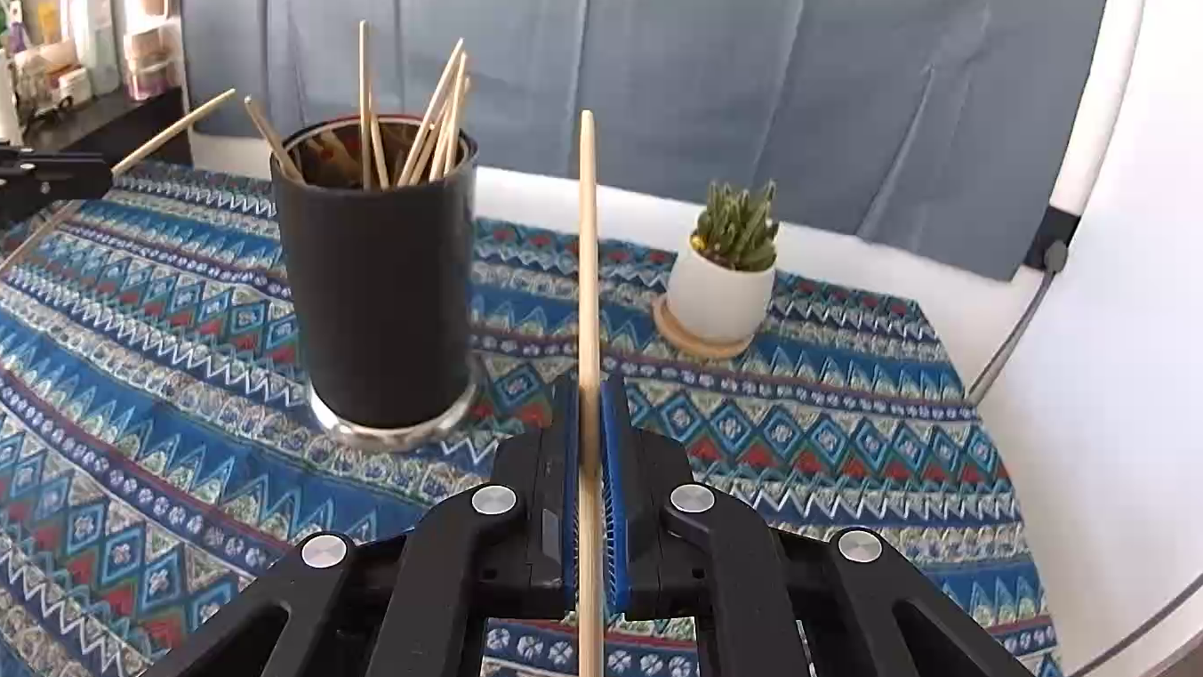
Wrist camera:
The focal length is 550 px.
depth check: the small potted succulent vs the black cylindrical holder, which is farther The small potted succulent.
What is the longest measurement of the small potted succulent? 11 cm.
